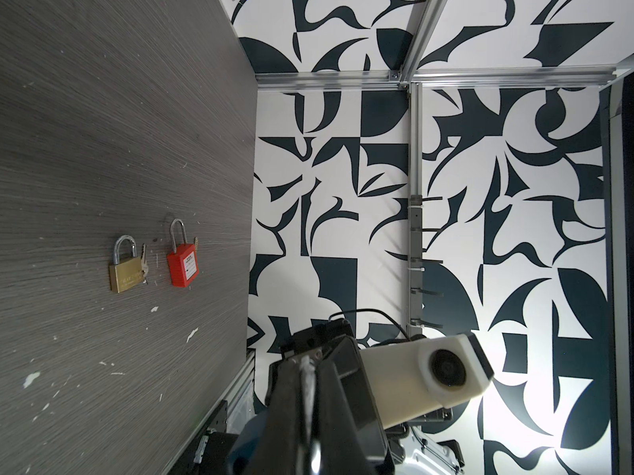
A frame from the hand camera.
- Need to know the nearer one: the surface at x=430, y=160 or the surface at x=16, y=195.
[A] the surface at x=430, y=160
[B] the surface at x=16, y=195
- [B] the surface at x=16, y=195
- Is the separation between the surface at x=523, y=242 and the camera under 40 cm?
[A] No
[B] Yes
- [A] No
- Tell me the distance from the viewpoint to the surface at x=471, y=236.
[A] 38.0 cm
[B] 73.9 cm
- [B] 73.9 cm
